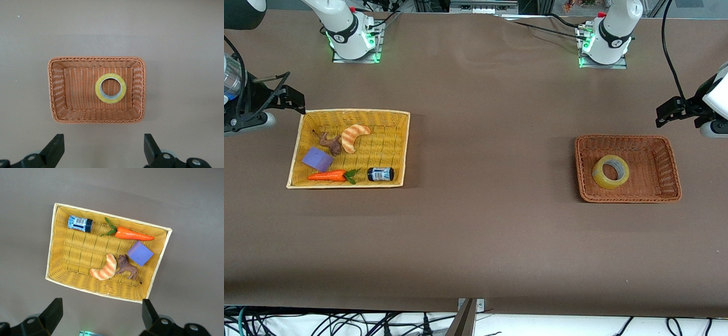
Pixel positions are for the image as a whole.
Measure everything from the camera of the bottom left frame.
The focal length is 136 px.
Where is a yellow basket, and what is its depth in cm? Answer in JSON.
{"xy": [52, 241], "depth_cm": 46.0}
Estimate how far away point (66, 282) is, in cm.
49.9
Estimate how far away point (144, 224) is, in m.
0.43
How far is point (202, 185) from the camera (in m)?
0.45
